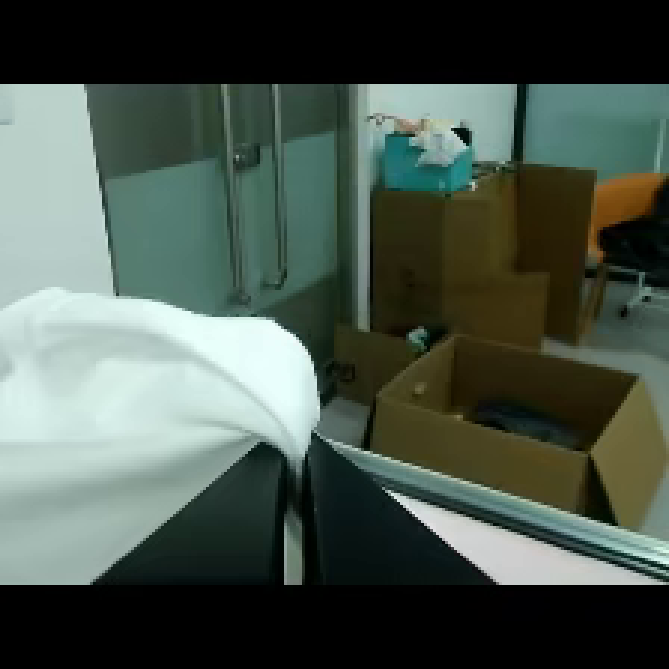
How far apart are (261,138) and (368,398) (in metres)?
1.631

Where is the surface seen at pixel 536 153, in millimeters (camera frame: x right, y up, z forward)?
(1584, 1400, 4444)

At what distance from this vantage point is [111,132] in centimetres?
209.0

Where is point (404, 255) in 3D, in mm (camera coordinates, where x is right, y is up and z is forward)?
(626, 634, 3784)

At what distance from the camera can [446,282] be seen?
3776 millimetres

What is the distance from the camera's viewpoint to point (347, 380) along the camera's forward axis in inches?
151.22

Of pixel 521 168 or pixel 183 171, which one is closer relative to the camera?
pixel 183 171

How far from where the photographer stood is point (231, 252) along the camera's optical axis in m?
2.747

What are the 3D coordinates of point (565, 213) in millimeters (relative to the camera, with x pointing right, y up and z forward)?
(1607, 916, 4017)

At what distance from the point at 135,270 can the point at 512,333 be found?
2.374 metres

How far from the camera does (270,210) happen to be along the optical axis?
2916mm

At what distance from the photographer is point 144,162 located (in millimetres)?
2241

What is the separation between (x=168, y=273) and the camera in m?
2.467

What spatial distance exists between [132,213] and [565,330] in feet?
9.888

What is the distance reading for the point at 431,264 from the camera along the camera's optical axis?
3.738 m

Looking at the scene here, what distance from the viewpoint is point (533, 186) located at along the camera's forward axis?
4057mm

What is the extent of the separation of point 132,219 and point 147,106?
359 mm

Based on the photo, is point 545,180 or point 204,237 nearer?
point 204,237

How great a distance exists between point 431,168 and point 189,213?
61.33 inches

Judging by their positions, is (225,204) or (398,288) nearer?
(225,204)

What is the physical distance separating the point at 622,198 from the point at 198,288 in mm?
2762
